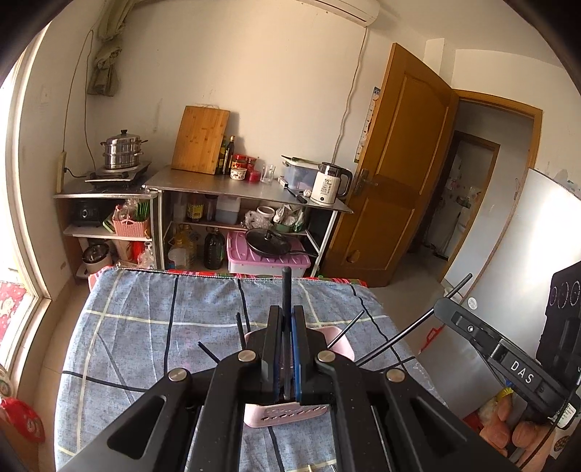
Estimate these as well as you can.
Q: distance between the point at <327, 387> and the point at <378, 81>? I need it in mm. Use a full sentence.
Answer: From the point at <327, 387> to the point at <378, 81> it is 1975 mm.
In this image, which is closer: the point at <324, 230> or the point at <468, 163>? Use a full sentence.
Answer: Out of the point at <324, 230> and the point at <468, 163>, closest to the camera is the point at <324, 230>.
How far is the point at <309, 73> away from the point at <468, 163>? I need it in mm. Use a full sentence.
Answer: The segment joining the point at <309, 73> and the point at <468, 163> has a length of 2917 mm.
Depth reading at the point at <378, 81>? I need it in mm. Use a full sentence.
Answer: In camera coordinates, the point at <378, 81> has a depth of 1257 mm.
From this vantage point, how far off is the point at <170, 92>? I need it in mm. Use a full sentence.
Answer: From the look of it, the point at <170, 92> is 1016 mm from the camera.
Which is the closer of the two, the point at <309, 73> or the point at <327, 387>? Use a full sentence.
Answer: Measured from the camera, the closer of the point at <309, 73> and the point at <327, 387> is the point at <327, 387>.
distance from camera to the point at <206, 284>? I need it in mm. Use a full sentence.
Answer: Seen from the camera, the point at <206, 284> lies at a depth of 516 mm.
